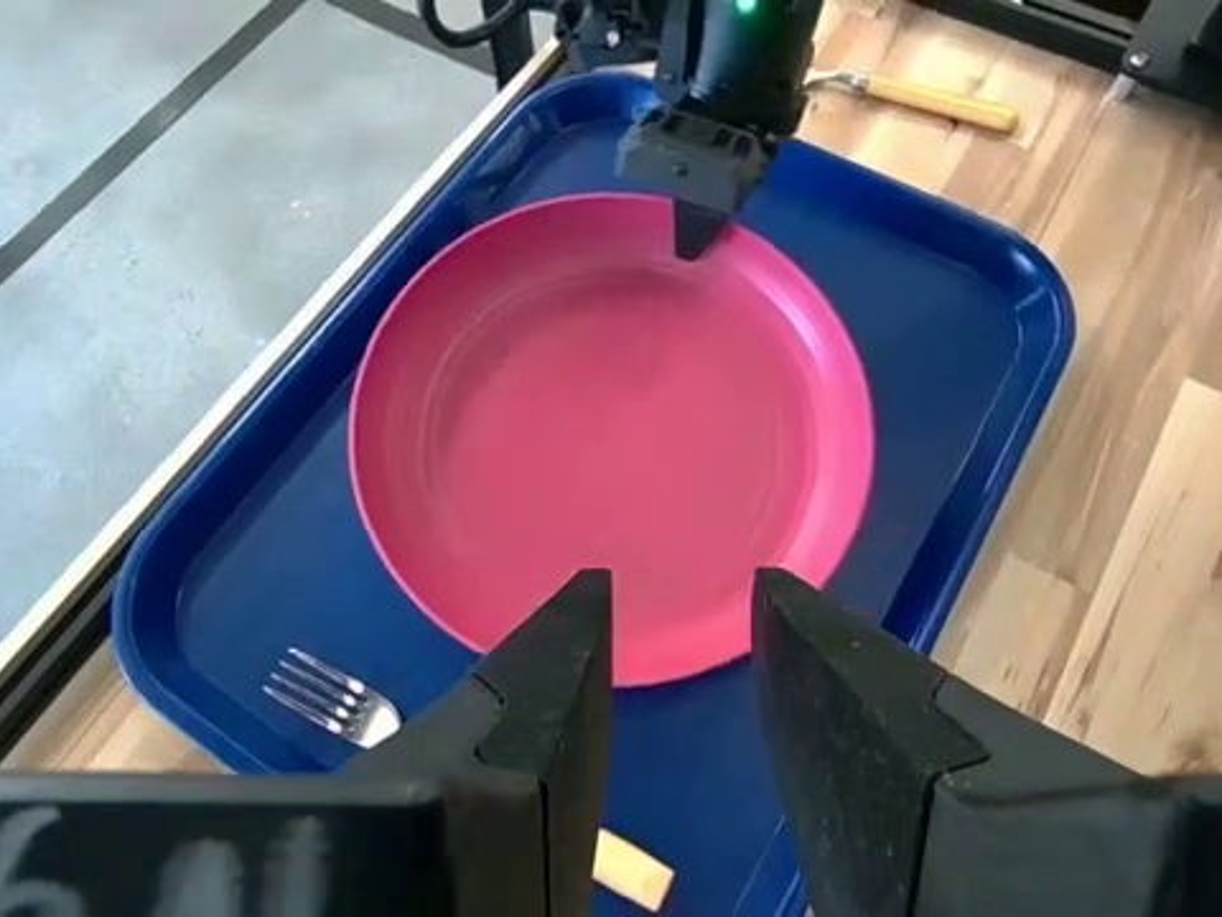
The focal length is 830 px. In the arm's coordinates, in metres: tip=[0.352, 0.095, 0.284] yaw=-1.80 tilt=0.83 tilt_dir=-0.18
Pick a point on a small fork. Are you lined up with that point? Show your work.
Small fork: pixel (309, 686)
Where the gripper would land if lowered vertically: (679, 808)
Offset right in the picture ≈ -0.175 m
Offset up in the picture ≈ 0.056 m
Picture right, in the arm's axes = (cos(yaw), sin(yaw)) = (cos(-1.80), sin(-1.80)) = (-0.227, -0.974)
Picture up, in the arm's axes = (-sin(yaw), cos(yaw)) = (0.974, -0.227)
Move = offset right · picture right + offset up · picture up = -0.175 · (-0.227, -0.974) + 0.056 · (0.974, -0.227) = (0.094, 0.158) m
Goal = tip + move = (0.352, 0.095) + (0.094, 0.158) = (0.446, 0.253) m
Distance to move = √(0.094² + 0.158²) = 0.184 m
Lined up (within 0.02 m)? 0.184 ≥ 0.02, so no
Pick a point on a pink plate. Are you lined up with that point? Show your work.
Pink plate: pixel (614, 403)
Where the gripper would land if lowered vertically: (679, 808)
Offset right in the picture ≈ -0.027 m
Offset up in the picture ≈ 0.198 m
Picture right, in the arm's axes = (cos(yaw), sin(yaw)) = (cos(-1.80), sin(-1.80)) = (-0.227, -0.974)
Picture up, in the arm's axes = (-sin(yaw), cos(yaw)) = (0.974, -0.227)
Move = offset right · picture right + offset up · picture up = -0.027 · (-0.227, -0.974) + 0.198 · (0.974, -0.227) = (0.199, -0.019) m
Goal = tip + move = (0.352, 0.095) + (0.199, -0.019) = (0.551, 0.076) m
Distance to move = √(0.199² + (-0.019)²) = 0.200 m
Lined up (within 0.02 m)? 0.200 ≥ 0.02, so no
